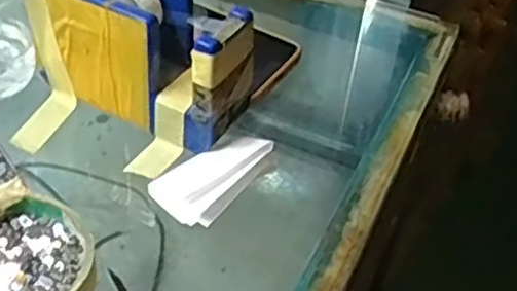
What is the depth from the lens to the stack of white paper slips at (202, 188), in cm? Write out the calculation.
Edge pixels: (163, 209), (273, 142)
Physical size across the line of sight ≈ 7.2 cm
Size in pixels = √((273 - 163)² + (209 - 142)²) = 129 px
Focal length ≈ 710 px
Depth = focal length · physical size / size in pixels = 710 · 7.2 / 129 = 39.6 cm
